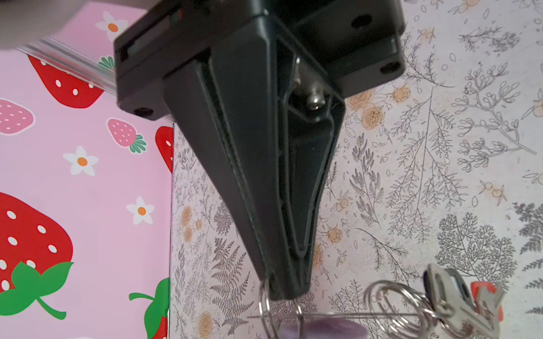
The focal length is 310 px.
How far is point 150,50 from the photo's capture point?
111mm

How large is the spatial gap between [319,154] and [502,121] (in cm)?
25.9

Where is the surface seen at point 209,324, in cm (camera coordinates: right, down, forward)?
(-10.4, 24.3, 49.0)

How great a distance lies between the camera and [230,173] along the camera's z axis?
3.99 inches

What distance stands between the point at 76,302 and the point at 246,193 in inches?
22.28

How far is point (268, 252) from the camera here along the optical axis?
100 mm

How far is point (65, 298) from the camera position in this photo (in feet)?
1.64

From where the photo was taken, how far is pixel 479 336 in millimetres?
255

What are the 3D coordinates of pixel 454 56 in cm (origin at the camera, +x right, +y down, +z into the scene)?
(19.4, -11.1, 34.9)

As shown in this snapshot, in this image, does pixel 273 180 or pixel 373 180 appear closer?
pixel 273 180

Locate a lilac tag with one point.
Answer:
(321,335)

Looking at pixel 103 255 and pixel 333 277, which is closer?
pixel 333 277

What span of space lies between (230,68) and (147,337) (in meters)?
0.62

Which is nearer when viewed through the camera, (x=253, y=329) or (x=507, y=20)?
(x=507, y=20)

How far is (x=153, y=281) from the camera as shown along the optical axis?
620 mm

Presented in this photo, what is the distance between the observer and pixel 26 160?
548 millimetres

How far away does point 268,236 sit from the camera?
0.10 m

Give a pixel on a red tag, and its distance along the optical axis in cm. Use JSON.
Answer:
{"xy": [486, 293], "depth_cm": 25.6}

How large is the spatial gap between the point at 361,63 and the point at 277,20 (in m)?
0.04
